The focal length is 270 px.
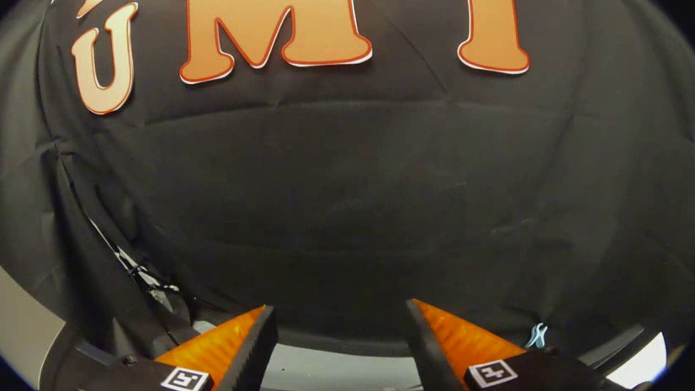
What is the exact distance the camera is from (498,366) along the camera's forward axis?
6.6 cm

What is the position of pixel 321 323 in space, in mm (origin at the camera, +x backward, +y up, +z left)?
(-848, -514, 86)

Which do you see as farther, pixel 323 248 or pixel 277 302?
pixel 277 302

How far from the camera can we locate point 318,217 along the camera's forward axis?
1.978 feet

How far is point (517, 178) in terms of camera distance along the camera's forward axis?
0.518 m

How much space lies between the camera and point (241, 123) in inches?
19.56

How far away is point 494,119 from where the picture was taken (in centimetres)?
45.9

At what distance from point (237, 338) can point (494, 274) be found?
2.490 feet

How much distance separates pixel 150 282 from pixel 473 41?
4.287 ft

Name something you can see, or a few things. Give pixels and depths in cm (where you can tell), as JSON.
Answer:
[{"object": "washing machine", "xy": [331, 373], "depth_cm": 75.4}, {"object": "black cloth wall", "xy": [340, 205], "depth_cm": 58.2}, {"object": "grey strip", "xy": [12, 319]}]

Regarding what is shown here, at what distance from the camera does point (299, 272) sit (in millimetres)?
708

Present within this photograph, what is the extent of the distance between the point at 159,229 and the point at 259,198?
420 mm

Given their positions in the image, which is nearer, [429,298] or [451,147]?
[451,147]

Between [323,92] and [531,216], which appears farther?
[531,216]

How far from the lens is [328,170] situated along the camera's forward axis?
0.541 metres

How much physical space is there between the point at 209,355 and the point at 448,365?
0.098 metres

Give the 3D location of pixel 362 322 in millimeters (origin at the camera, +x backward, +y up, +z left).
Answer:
(-825, -494, -53)

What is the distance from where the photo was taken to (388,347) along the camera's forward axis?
86.4cm
